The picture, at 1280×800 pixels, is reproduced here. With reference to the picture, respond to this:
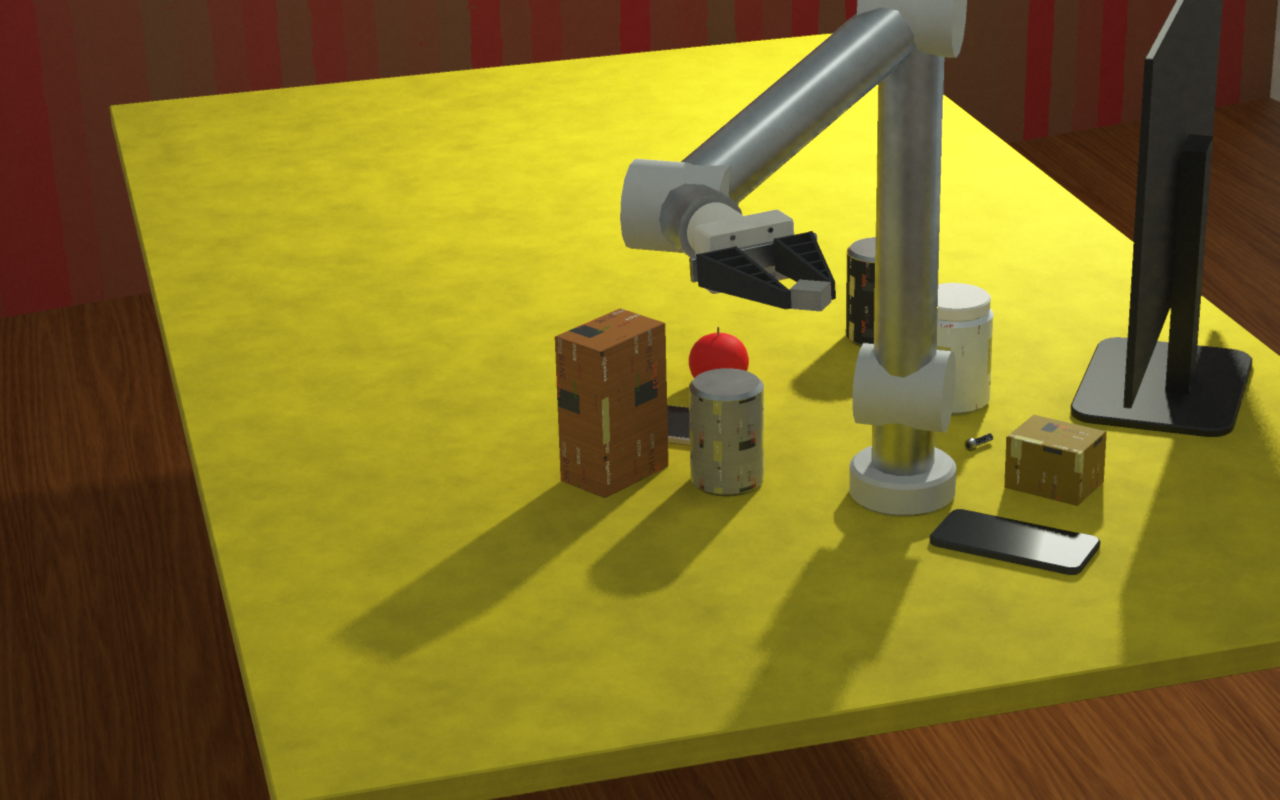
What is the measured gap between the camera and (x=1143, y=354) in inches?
95.82

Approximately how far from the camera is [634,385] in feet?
8.055

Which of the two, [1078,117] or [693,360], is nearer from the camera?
[693,360]

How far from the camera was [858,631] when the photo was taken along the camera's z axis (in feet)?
7.267

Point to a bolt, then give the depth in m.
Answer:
[977, 441], 2.547 m

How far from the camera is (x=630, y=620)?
2243 millimetres

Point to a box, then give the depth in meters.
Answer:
(1055, 459), 2.422 meters

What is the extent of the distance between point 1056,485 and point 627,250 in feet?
2.732

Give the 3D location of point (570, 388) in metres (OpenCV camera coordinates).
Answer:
(-0.069, -0.011, 2.449)

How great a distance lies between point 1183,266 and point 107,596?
2.242m

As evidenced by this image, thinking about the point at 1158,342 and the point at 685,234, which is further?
the point at 1158,342

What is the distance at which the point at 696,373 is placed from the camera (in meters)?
2.680

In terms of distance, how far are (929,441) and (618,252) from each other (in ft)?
2.541

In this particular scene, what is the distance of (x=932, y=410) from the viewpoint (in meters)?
2.371

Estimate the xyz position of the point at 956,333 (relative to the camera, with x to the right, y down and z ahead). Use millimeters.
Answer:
(330, -69, 2582)

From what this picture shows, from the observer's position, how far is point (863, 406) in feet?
7.844

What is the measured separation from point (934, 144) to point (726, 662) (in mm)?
518

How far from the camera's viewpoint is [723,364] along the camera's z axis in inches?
104.92

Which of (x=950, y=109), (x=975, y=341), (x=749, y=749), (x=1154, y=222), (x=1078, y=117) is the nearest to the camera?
(x=749, y=749)
